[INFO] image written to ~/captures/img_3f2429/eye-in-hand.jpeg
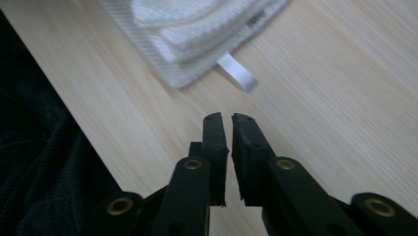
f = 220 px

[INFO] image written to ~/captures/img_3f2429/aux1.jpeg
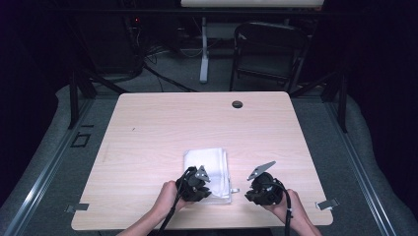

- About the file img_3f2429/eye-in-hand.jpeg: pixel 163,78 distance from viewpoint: 0.160 m
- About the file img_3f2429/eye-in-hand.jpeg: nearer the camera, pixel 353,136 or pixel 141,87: pixel 353,136
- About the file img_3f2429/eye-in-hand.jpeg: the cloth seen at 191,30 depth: 0.157 m
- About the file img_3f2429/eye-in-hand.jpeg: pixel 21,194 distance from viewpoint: 0.174 m
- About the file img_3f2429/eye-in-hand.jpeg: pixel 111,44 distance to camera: 0.170 m
